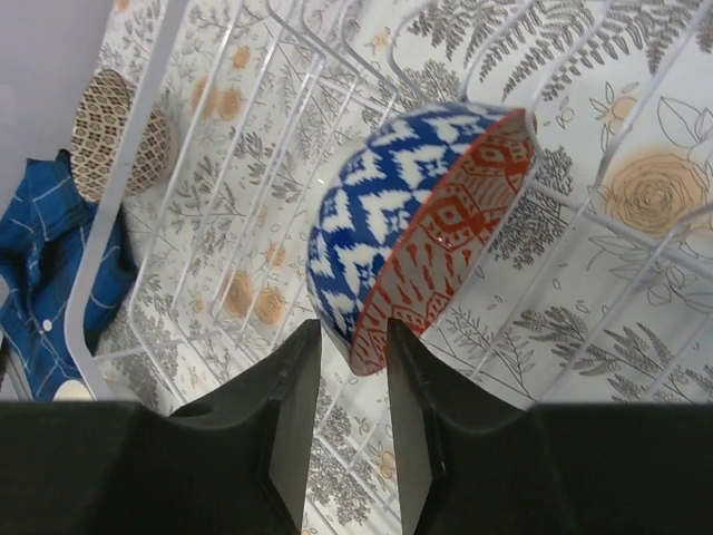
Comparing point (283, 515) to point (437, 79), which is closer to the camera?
point (283, 515)

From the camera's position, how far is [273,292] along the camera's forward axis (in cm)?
33.1

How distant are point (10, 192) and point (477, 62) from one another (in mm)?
625

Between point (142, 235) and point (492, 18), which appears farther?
point (142, 235)

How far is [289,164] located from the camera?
32.6cm

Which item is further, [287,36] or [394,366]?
[287,36]

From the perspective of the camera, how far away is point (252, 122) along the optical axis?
1.159 feet

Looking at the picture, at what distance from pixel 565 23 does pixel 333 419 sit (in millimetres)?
264

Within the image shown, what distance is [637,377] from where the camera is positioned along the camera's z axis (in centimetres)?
19.2

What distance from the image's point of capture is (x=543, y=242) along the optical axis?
21.8cm

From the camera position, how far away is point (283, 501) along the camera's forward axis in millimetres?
75

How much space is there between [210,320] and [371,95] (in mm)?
227

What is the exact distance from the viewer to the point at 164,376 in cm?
41.1

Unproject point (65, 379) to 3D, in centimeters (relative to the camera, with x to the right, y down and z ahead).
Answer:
(-34.0, 12.5, 50.5)

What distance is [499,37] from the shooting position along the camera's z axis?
0.23 metres

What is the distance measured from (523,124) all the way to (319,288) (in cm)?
8.6

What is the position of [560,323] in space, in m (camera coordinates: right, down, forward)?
(0.099, 0.025, 0.212)
